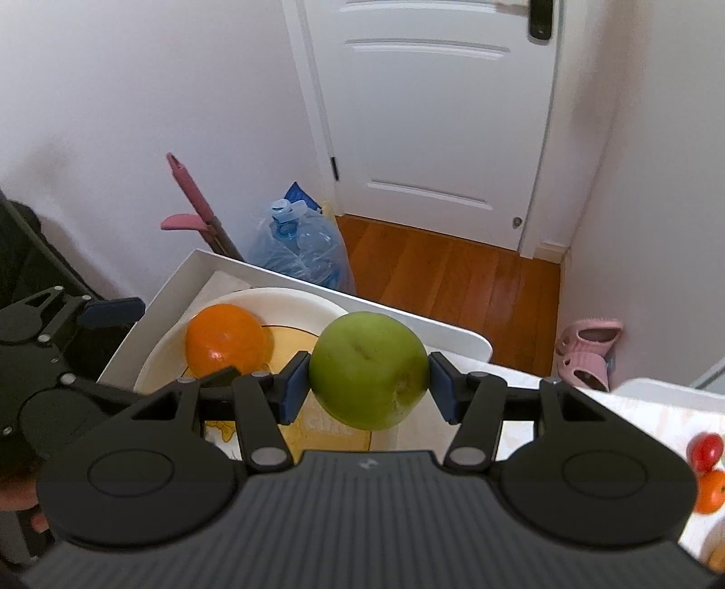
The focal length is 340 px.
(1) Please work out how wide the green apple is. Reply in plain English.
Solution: My estimate is 0.04 m.
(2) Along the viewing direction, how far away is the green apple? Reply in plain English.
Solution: Estimated at 0.11 m.
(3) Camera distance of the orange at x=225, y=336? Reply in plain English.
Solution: That's 0.21 m.
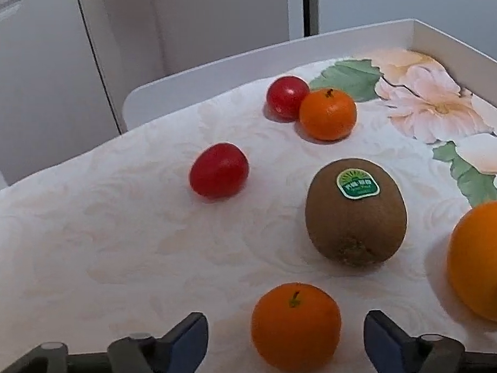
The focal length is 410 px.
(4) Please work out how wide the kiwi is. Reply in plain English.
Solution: My estimate is 0.05 m.
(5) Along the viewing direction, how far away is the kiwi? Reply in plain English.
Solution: Estimated at 0.18 m.
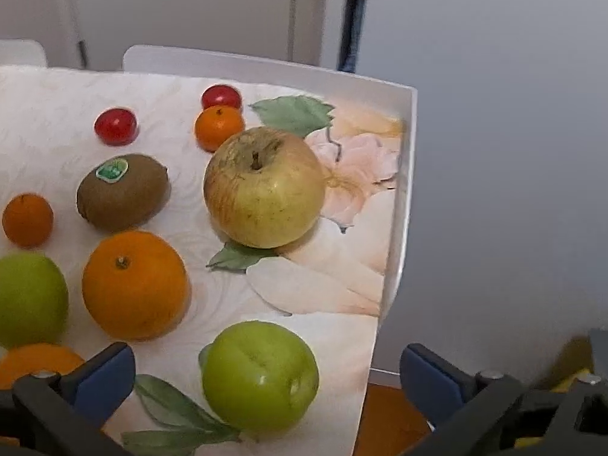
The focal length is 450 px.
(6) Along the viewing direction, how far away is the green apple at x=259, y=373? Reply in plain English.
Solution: Estimated at 0.18 m.
